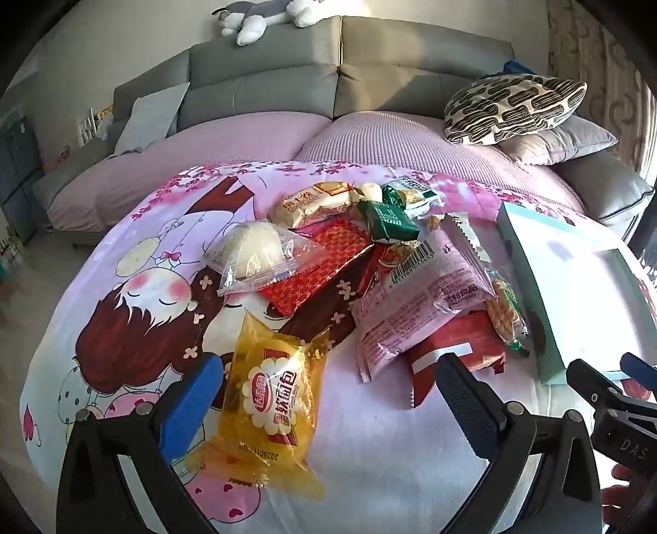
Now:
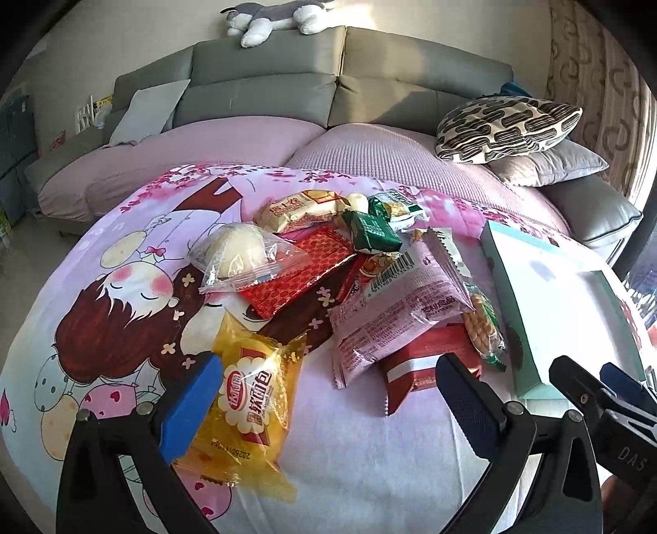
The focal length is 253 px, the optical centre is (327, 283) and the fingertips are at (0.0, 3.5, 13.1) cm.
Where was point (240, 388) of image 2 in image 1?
[265, 389]
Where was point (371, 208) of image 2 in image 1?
[386, 197]
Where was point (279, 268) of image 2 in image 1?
[297, 265]
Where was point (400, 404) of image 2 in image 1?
[426, 395]
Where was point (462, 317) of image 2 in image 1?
[485, 304]
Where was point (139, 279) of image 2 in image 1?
[156, 285]
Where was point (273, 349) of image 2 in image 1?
[296, 348]
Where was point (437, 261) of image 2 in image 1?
[456, 248]
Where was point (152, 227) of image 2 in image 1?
[166, 232]
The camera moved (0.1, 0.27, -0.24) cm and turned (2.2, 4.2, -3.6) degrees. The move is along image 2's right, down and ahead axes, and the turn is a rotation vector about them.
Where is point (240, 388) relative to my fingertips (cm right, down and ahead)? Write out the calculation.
Match in image 1: (265, 389)
Lens distortion: too large to triangulate
Depth by eye ≈ 11.3 cm
Right of the camera ≈ -4.3 cm
Down from the camera ≈ 5.2 cm
From the fingertips = (right, down, depth) - fingertips = (-4.3, 5.2, 11.3) - (0.0, 3.5, 13.1) = (-4.3, 1.7, -1.8) cm
If I closed now, would that point be between the fingertips? maybe
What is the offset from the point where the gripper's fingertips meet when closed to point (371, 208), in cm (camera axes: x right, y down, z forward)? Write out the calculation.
Match in image 1: (386, 197)
Lens distortion: small
With the camera's turn undone = (386, 197) rotated by (-2.2, -4.2, 3.6) degrees = (371, 212)
Shift in y = 212 - 208 = 4 px, too small to triangulate
Depth by eye ≈ 31.1 cm
Right of the camera ≈ 5.7 cm
Down from the camera ≈ -9.5 cm
From the fingertips = (right, down, depth) - fingertips = (5.7, -9.5, 31.1) - (0.0, 3.5, 13.1) = (5.7, -13.0, 18.0) cm
If I closed now, would that point be between the fingertips? no
